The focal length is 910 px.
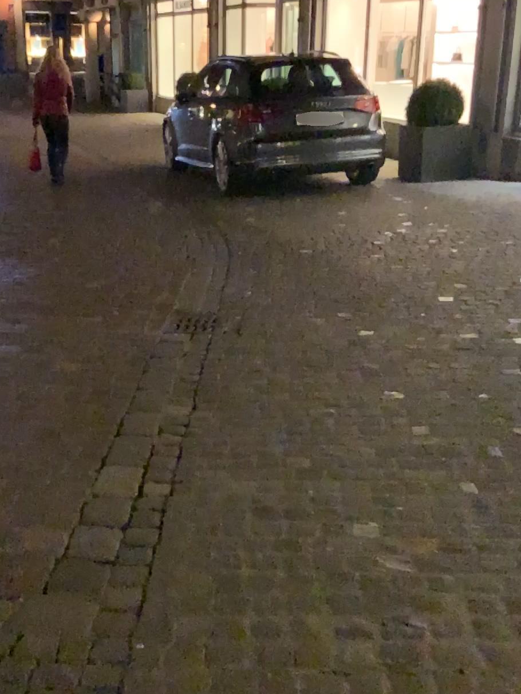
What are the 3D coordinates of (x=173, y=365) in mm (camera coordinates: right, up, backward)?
(-412, -88, -4278)

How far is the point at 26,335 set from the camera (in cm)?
462

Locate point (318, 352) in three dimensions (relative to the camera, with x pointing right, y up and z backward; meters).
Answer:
(0.28, -0.03, -4.46)

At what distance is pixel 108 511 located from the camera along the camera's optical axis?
2.85 meters

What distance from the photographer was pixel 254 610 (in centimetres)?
232

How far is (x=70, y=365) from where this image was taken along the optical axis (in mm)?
4206

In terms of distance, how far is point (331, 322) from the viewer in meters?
4.97

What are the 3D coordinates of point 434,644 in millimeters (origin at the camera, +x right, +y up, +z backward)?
(413, -706, -2159)

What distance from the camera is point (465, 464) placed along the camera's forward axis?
3.18 m

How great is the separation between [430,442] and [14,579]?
1.62 m

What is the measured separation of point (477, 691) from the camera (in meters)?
1.99

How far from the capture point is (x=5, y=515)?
2782 mm

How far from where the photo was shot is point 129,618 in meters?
2.29
